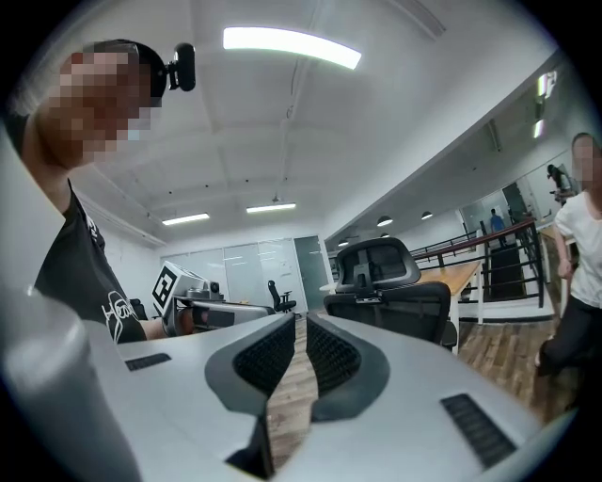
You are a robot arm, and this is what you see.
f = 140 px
Query: Looking at this photo, what's the depth of the chair at (x=388, y=295)? No need to be exact. Don't use digits.
Result: Forty centimetres.
Query: Looking at this photo, what's the depth of the spot at (x=316, y=223)? No need to be exact. Don't use digits.
Result: Four hundred seventy-nine centimetres.
Query: Looking at this photo, what's the depth of the spot at (x=268, y=124)? No need to be exact. Don't use digits.
Result: Two hundred seven centimetres.
Query: Looking at this photo, what's the depth of the spot at (x=304, y=158)? No need to be exact. Don't use digits.
Result: Three hundred four centimetres.
